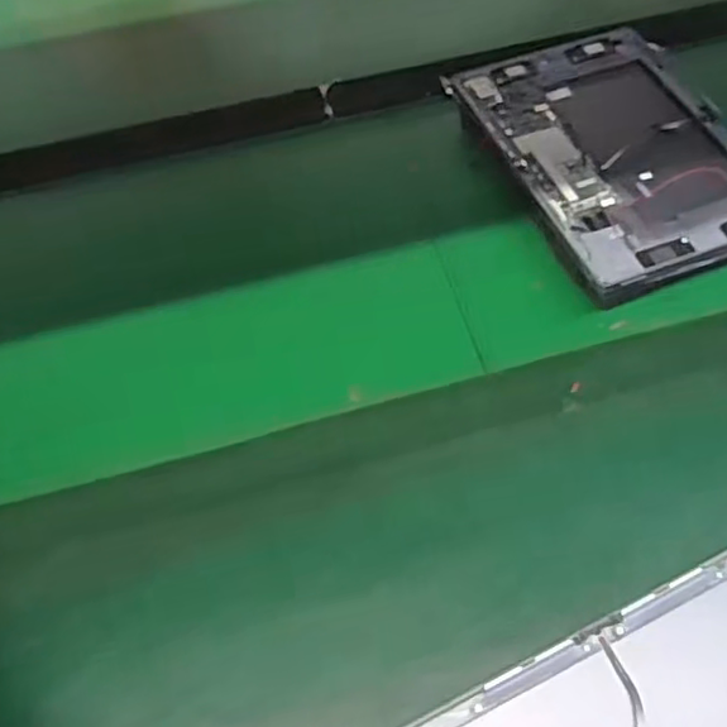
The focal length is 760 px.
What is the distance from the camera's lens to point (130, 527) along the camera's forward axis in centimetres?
43.7

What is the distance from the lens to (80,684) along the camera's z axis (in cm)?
40.4

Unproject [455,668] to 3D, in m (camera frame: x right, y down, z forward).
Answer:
(0.052, 0.166, 0.389)

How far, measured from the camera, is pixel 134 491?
1.453 feet

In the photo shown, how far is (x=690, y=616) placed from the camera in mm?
351

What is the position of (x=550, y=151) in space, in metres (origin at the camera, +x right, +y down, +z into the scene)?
(0.144, -0.153, 0.570)

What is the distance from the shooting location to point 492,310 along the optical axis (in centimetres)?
51.9

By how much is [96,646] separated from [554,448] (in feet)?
0.91

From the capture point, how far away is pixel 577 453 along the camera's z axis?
44.5cm

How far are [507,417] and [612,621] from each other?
14.6 cm

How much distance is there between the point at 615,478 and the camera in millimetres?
438

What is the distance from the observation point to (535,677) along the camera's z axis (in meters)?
0.34

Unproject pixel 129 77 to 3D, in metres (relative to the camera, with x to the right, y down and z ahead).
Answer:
(-0.352, -0.437, 1.325)

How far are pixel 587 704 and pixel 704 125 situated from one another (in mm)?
437

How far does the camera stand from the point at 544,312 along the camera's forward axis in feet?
1.71
